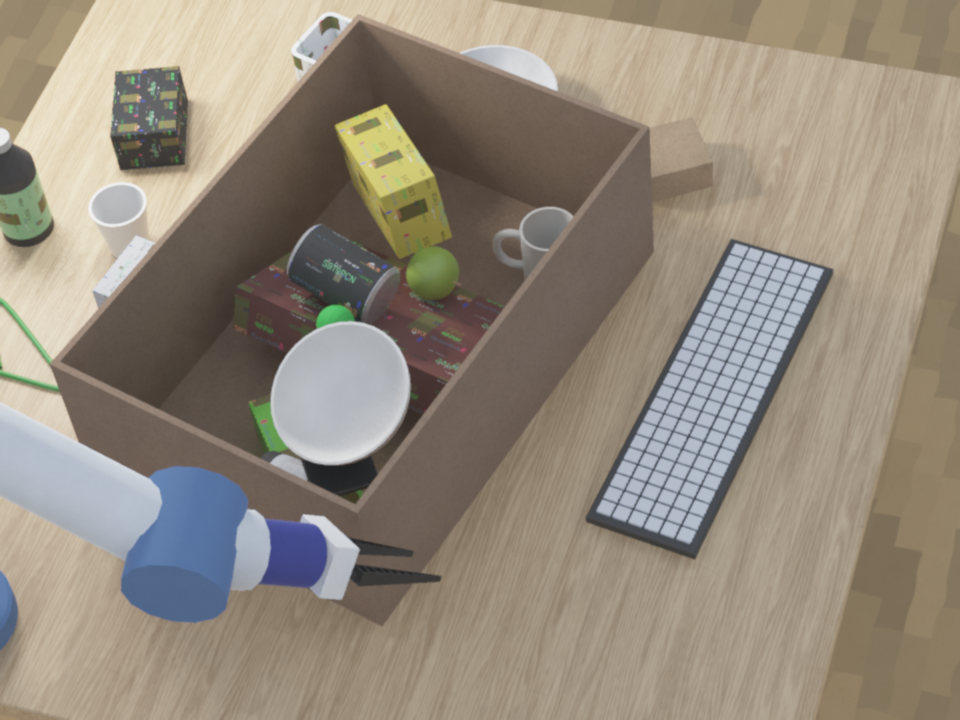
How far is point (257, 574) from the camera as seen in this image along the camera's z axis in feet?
7.27

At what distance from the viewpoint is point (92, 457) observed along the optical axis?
86.20 inches

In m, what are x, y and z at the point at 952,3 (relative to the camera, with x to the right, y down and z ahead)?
(0.811, -0.612, 4.025)

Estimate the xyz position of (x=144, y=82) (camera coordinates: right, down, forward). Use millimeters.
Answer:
(-427, -353, 2986)

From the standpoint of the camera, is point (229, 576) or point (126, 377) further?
point (126, 377)

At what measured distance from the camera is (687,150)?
9.397 feet

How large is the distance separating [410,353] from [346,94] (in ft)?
1.31

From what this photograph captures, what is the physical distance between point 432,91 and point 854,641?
1028mm

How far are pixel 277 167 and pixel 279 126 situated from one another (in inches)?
2.21

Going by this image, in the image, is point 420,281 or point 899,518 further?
point 899,518

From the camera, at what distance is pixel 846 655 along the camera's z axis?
3265 mm

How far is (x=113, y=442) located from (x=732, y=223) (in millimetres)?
802

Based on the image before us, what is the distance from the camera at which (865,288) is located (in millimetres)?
2769

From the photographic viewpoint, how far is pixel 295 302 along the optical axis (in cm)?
267.3

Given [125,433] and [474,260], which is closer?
[125,433]

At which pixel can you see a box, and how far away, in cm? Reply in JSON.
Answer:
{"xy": [393, 181], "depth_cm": 265.2}

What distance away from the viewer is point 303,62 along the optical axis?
3007 millimetres

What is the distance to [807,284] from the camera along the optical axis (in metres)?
2.76
